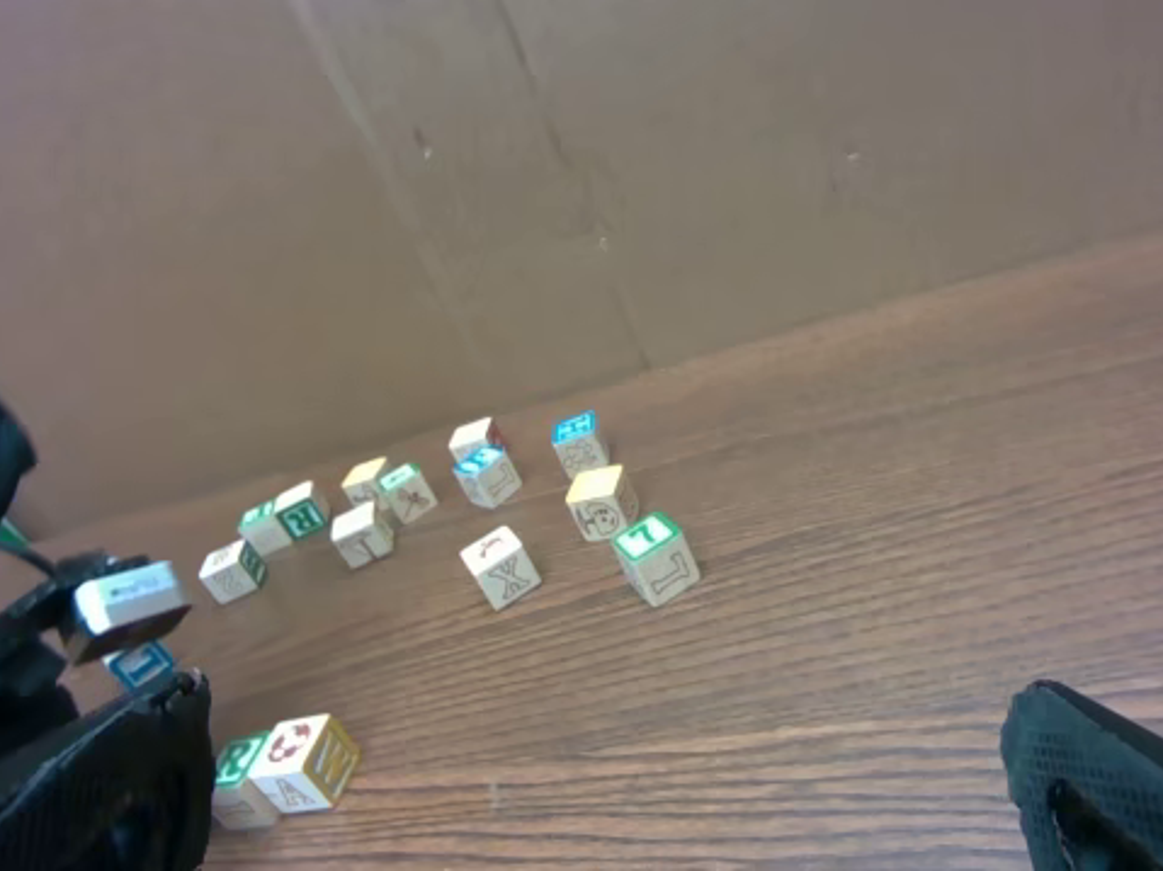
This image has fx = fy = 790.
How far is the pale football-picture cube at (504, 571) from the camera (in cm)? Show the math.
Physical span ≈ 3.8 cm
Edge pixels: (484, 538), (519, 596)
Apparent span = √((519 - 484)² + (596 - 538)²) = 68 px
Distance from the camera = focal length × physical span / apparent span = 790 × 3.8 / 68 = 44.1 cm
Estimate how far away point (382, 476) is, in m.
0.594
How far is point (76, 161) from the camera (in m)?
0.645
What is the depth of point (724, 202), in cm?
56.9
